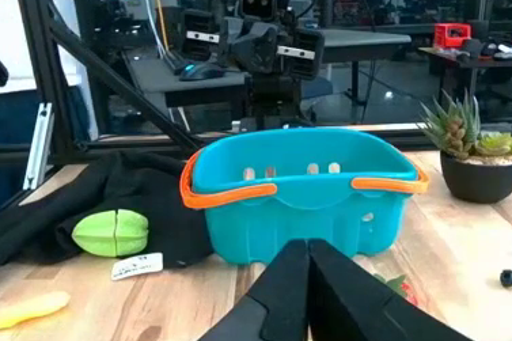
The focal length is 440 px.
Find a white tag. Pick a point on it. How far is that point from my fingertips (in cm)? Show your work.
Where the fingertips would meet: pixel (312, 257), depth ~ 10.9 cm
White tag: pixel (147, 262), depth ~ 44.8 cm
Ahead = object depth - fingertip depth = 44.8 - 10.9 = 33.9 cm
Right of the fingertips ~ -13.5 cm
Down from the fingertips ~ 6.4 cm
Straight-line distance = sqrt(ahead**2 + right**2 + down**2) = sqrt(33.9**2 + (-13.5)**2 + 6.4**2) = 37.0 cm
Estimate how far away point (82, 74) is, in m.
0.836
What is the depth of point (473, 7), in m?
3.455
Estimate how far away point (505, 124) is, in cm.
379.6
